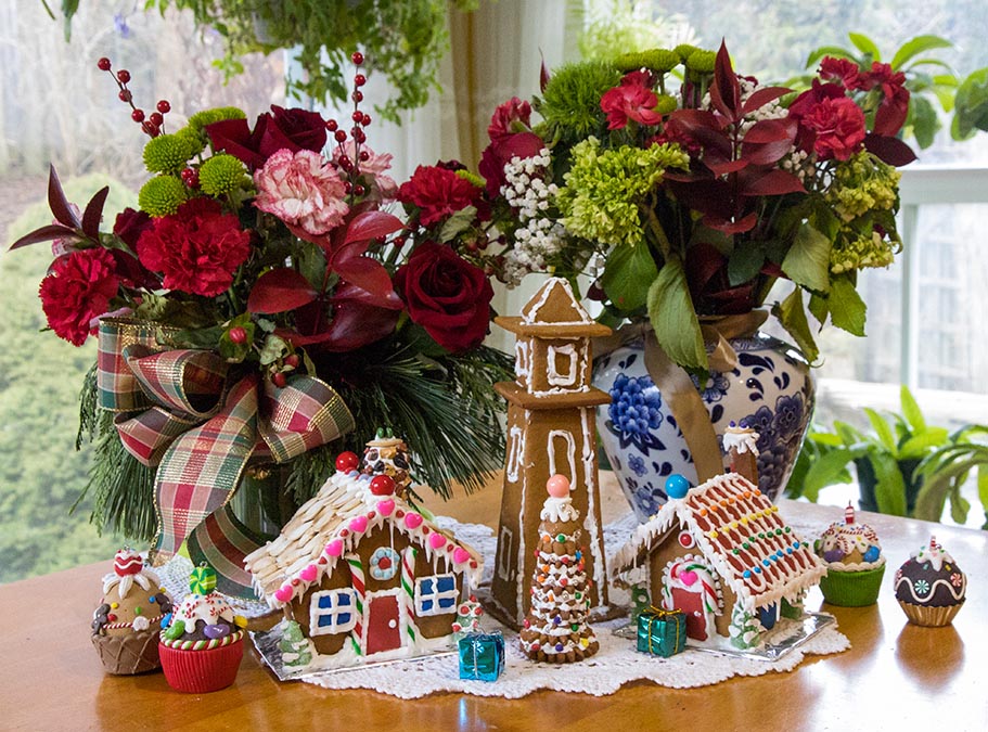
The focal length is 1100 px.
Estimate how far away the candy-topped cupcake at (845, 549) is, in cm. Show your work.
Opposite edges: (850, 503), (865, 607)
Real size ~ 9.8 cm
Apparent size = sqrt((865 - 850)**2 + (607 - 503)**2) = 105 px
Depth = focal length * real size / apparent size = 1100 * 9.8 / 105 = 102.7 cm
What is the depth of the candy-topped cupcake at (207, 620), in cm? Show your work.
Opposite edges: (206, 563), (189, 693)
Real size ~ 10.0 cm
Apparent size = sqrt((206 - 189)**2 + (693 - 563)**2) = 131 px
Depth = focal length * real size / apparent size = 1100 * 10.0 / 131 = 84.0 cm
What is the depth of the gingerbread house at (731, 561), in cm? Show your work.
Opposite edges: (657, 511), (778, 641)
Real size ~ 14.6 cm
Apparent size = sqrt((778 - 657)**2 + (641 - 511)**2) = 178 px
Depth = focal length * real size / apparent size = 1100 * 14.6 / 178 = 90.2 cm
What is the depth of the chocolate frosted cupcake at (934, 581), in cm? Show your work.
Opposite edges: (904, 562), (953, 620)
Real size ~ 6.7 cm
Apparent size = sqrt((953 - 904)**2 + (620 - 562)**2) = 76 px
Depth = focal length * real size / apparent size = 1100 * 6.7 / 76 = 97.0 cm
